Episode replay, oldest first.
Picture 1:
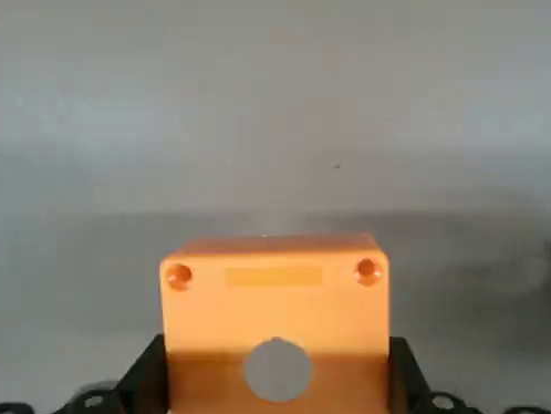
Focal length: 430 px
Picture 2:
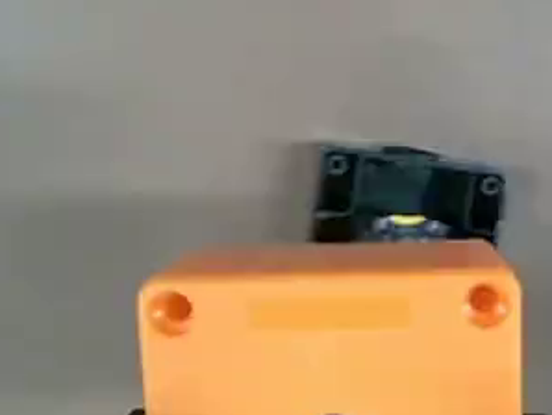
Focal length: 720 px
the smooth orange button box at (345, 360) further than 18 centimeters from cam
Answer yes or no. No.
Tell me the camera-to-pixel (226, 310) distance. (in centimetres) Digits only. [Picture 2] 13.4
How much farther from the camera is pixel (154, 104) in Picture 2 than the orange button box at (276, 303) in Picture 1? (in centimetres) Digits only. 15.2
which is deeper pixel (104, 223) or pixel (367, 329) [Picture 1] pixel (104, 223)
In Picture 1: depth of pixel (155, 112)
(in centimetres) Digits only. 27.9
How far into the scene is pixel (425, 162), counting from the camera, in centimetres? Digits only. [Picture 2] 26.0
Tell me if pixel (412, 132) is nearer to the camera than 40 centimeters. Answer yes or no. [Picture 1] Yes.
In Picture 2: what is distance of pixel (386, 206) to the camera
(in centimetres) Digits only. 25.9
